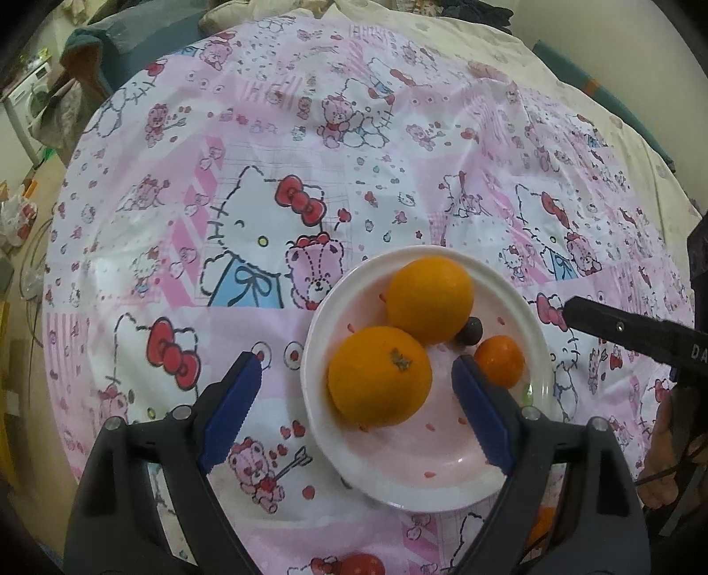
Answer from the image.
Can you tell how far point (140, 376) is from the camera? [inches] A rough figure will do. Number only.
5

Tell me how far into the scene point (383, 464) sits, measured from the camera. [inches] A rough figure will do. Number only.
6

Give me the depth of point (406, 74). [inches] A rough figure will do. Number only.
15

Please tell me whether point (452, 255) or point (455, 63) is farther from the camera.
point (455, 63)

